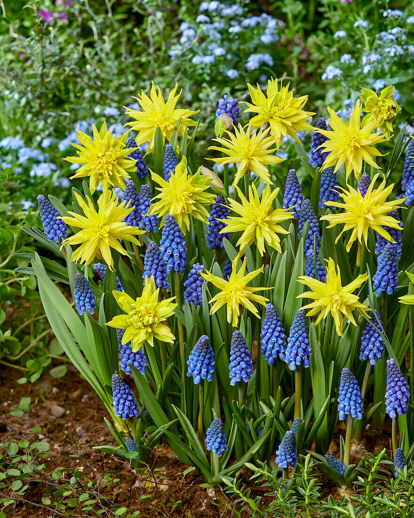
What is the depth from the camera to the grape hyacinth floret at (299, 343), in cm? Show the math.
Edge pixels: (303, 310), (294, 370)
Actual size parallel to the image plane ≈ 24.4 cm
Size in pixels = √((303 − 294)² + (370 − 310)²) = 61 px
Focal length ≈ 510 px
Depth = focal length × actual size ÷ size in pixels = 510 × 24.4 ÷ 61 = 204.0 cm
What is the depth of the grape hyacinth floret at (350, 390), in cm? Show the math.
Edge pixels: (343, 368), (344, 419)
Actual size parallel to the image plane ≈ 20.6 cm
Size in pixels = √((344 − 343)² + (419 − 368)²) = 51 px
Depth = focal length × actual size ÷ size in pixels = 510 × 20.6 ÷ 51 = 206.0 cm
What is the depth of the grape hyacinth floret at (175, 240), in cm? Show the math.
Edge pixels: (168, 214), (179, 273)
Actual size parallel to the image plane ≈ 24.7 cm
Size in pixels = √((179 − 168)² + (273 − 214)²) = 60 px
Depth = focal length × actual size ÷ size in pixels = 510 × 24.7 ÷ 60 = 209.9 cm
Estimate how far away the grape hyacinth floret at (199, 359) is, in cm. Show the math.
Edge pixels: (201, 336), (199, 383)
Actual size parallel to the image plane ≈ 19.0 cm
Size in pixels = √((201 − 199)² + (383 − 336)²) = 47 px
Depth = focal length × actual size ÷ size in pixels = 510 × 19.0 ÷ 47 = 206.2 cm
